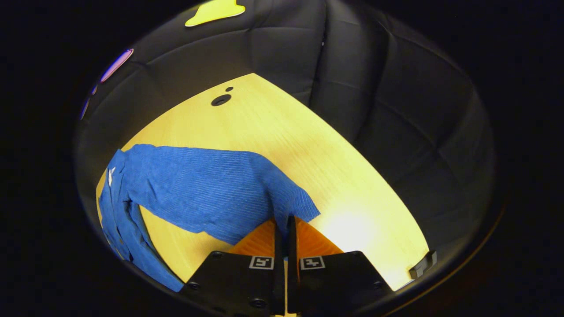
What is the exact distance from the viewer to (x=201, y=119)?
0.901 ft

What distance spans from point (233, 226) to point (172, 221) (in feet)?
0.361

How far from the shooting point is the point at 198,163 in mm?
199

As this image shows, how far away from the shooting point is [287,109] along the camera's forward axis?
0.864 ft

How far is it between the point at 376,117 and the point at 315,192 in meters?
0.547

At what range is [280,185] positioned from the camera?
163 mm

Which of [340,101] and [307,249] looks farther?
[340,101]

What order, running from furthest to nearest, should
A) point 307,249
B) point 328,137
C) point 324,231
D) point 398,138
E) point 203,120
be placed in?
point 398,138, point 203,120, point 328,137, point 324,231, point 307,249

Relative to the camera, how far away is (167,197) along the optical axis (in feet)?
0.539

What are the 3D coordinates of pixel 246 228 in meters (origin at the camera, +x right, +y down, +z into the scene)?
(-0.042, 0.089, 0.145)

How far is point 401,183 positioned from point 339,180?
0.608 metres

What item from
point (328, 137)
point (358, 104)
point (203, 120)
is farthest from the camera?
point (358, 104)

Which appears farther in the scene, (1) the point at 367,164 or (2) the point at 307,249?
(1) the point at 367,164

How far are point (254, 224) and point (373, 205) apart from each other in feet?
0.506

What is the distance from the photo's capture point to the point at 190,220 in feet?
0.483

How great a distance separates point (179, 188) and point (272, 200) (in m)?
0.154

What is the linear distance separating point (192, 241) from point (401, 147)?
71.3 cm

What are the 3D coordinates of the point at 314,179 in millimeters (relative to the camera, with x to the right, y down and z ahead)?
(41, 26, 179)

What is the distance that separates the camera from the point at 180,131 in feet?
0.854

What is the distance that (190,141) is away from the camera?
0.238 m

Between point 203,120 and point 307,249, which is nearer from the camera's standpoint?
point 307,249

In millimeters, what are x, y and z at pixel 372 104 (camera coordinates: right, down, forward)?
(376, -277, 458)

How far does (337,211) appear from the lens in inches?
5.99
